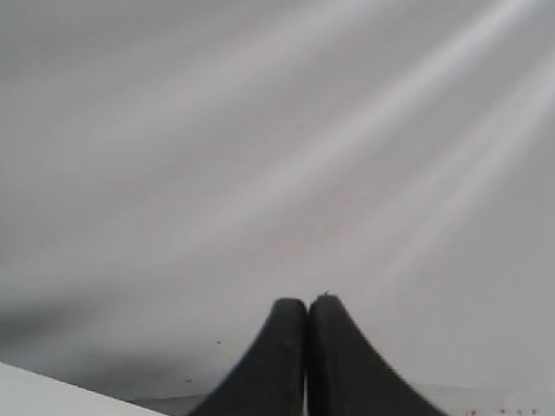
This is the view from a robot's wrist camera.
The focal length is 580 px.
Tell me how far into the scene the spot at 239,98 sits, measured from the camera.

699 millimeters

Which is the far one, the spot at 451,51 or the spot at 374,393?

the spot at 451,51

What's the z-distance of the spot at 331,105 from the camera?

697 millimeters

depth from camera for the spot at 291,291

791 millimeters

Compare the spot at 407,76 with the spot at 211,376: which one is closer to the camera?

the spot at 407,76

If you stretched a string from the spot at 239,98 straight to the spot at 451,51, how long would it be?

256 millimeters

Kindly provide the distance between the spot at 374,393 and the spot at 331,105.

638 millimeters

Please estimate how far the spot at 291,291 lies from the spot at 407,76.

321 millimeters

